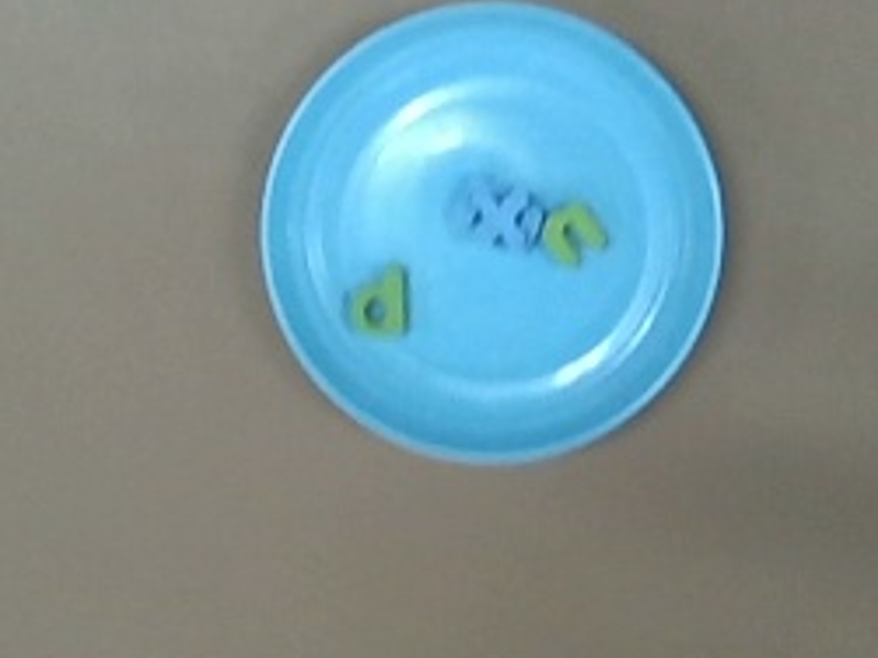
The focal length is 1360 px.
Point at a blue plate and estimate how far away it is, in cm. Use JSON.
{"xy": [491, 211], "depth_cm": 60.3}
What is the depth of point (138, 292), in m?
0.632
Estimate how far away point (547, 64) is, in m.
0.588
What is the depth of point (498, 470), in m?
0.623
